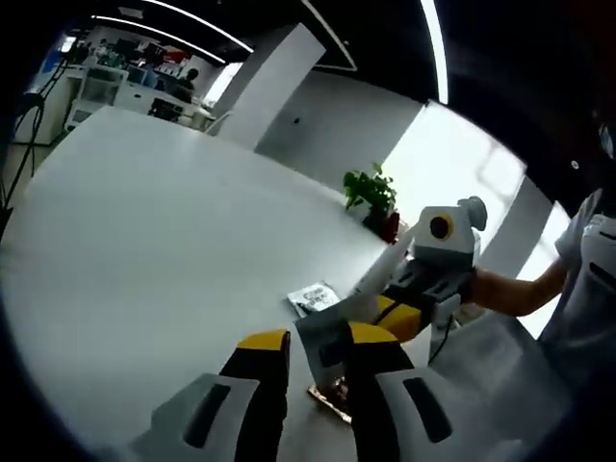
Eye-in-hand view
(1) What's the extra depth of the spot at (224, 75) beyond the table at (143, 221) in centimetres?
Solution: Looks like 402.9 centimeters.
(2) distance camera the potted plant at (370, 192)
Use centimetres.
Solution: Its depth is about 110.9 centimeters.
(3) How far back from the lens is the spot at (274, 317) in centimetres?
Solution: 21.5 centimeters or so.
(4) Who's closer to the camera, the spot at (450, 123) or the spot at (368, 322)?
Solution: The spot at (368, 322) is closer.
(5) Would you say the spot at (319, 68) sits under 720 centimeters away from the camera? True or false?
Solution: true
(6) Need to know if the spot at (145, 307) is further from the camera than the spot at (436, 109). True or false?
Solution: false
(7) how far apart the spot at (224, 75) and the spot at (450, 123)
Use centimetres.
Solution: My estimate is 580.5 centimeters.
